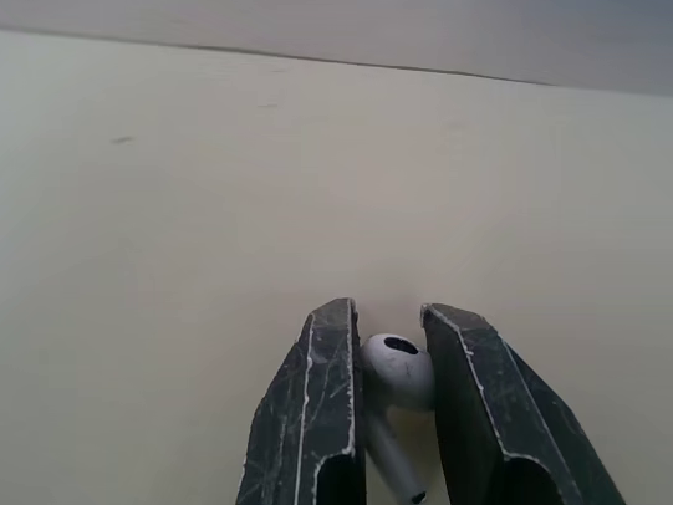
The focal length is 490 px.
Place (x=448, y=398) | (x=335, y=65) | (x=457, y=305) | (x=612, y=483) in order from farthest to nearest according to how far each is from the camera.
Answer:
(x=335, y=65) → (x=457, y=305) → (x=448, y=398) → (x=612, y=483)

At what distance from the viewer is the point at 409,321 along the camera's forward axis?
9.8cm

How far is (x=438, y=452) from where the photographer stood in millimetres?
88

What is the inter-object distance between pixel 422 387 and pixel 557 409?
25mm

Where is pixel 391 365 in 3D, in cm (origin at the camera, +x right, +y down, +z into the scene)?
(0.9, 1.9, 8.3)

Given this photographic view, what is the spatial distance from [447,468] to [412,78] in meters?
0.12

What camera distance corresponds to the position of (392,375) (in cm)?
8.3

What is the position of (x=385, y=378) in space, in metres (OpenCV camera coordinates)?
(0.008, 0.022, 0.083)

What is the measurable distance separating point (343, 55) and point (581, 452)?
137mm

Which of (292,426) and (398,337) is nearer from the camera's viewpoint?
(292,426)

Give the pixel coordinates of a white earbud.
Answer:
[397, 372]

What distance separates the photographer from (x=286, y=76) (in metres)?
0.15

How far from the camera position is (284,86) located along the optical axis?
15.1cm

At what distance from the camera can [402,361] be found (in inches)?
3.30

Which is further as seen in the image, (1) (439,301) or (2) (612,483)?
(1) (439,301)

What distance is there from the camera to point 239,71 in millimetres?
156

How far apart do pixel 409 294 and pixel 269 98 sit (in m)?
0.08

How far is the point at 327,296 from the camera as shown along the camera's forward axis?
0.10 m
